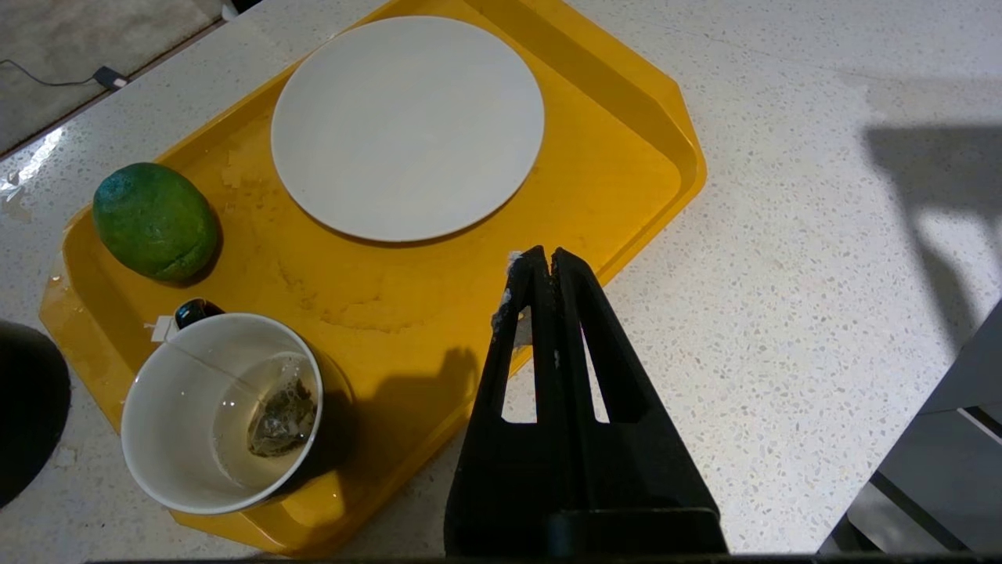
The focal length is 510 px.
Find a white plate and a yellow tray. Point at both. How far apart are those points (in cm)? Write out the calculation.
White plate: at (409, 118), depth ≈ 39.3 cm
Yellow tray: at (391, 304), depth ≈ 35.0 cm
Difference in the image plane ≈ 14.1 cm
Depth difference = 39.3 - 35.0 = 4.3 cm
Straight-line distance = √(difference in the image plane² + depth difference²) = √(14.1² + 4.3²) = 14.7 cm
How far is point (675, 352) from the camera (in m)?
0.339
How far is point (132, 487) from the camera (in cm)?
30.4
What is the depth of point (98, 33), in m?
1.526
